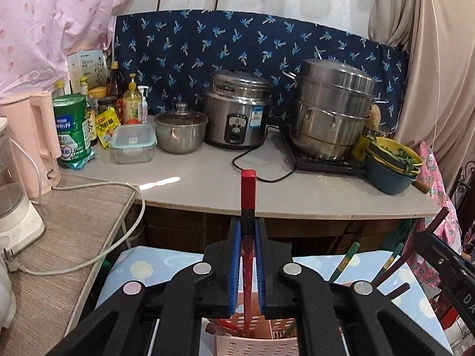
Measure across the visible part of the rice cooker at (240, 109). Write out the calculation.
Real size ~ 22.5 cm
Opposite edges: (204, 103), (267, 115)
Apparent size = sqrt((267 - 204)**2 + (115 - 103)**2) = 64 px
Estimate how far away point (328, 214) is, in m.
0.563
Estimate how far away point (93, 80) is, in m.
0.751
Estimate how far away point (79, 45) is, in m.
0.632
